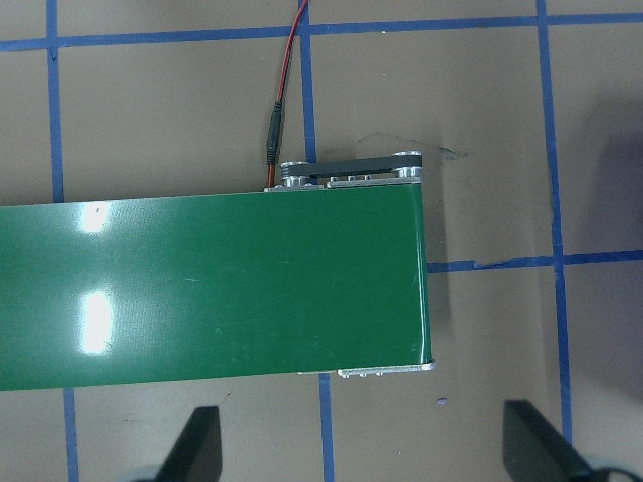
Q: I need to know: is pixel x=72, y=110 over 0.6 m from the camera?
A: No
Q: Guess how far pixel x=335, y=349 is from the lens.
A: 0.383 m
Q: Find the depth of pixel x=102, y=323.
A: 0.378 m
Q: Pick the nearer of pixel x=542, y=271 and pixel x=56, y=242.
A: Pixel x=56, y=242
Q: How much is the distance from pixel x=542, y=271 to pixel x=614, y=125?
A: 0.164 m
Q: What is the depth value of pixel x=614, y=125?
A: 0.462 m
